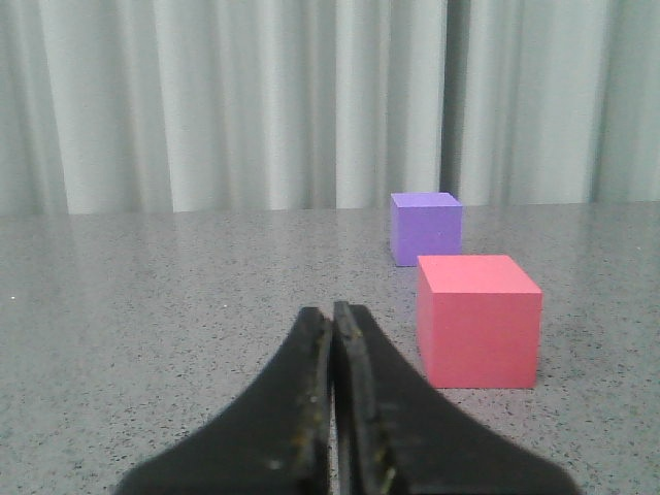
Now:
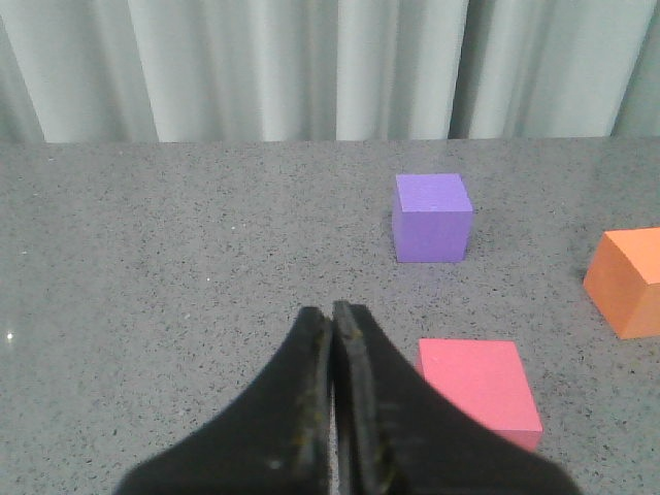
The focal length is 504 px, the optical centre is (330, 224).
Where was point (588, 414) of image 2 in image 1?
[598, 348]
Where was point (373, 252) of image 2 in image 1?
[373, 262]
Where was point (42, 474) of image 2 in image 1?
[26, 396]
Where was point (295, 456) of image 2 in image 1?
on the gripper
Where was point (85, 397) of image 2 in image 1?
[80, 348]
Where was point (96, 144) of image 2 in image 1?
[115, 214]
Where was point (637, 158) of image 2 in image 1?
[616, 210]
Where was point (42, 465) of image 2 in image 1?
[28, 390]
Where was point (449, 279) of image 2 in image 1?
hidden
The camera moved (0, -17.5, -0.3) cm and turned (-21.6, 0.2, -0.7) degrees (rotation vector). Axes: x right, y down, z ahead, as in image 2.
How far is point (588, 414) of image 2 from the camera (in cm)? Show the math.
Match in image 1: (598, 348)
Lens distortion: small
Without the rotation = (598, 348) rotated by (21.6, -0.2, 0.7) degrees = (590, 158)
Disparity in y = 158 − 414 = -256 px
Pixels from centre = 158 − 224 = -66 px
Depth = (focal length × move down − pixels from centre × move ahead) / disparity = (504 × (-17.5) − (-66) × (-0.3)) / (-256) = (-8820 − 19.8) / (-256) = -8839.8 / (-256) = 34.5 cm
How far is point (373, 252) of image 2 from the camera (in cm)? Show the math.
Match in image 1: (373, 262)
Lens distortion: small
Without the rotation = (373, 262) rotated by (21.6, -0.2, 0.7) degrees = (374, 68)
Disparity in y = 68 − 252 = -184 px
Pixels from centre = 68 − 224 = -156 px
Depth = (focal length × move down − pixels from centre × move ahead) / disparity = (504 × (-17.5) − (-156) × (-0.3)) / (-184) = (-8820 − 46.8) / (-184) = -8866.8 / (-184) = 48.2 cm
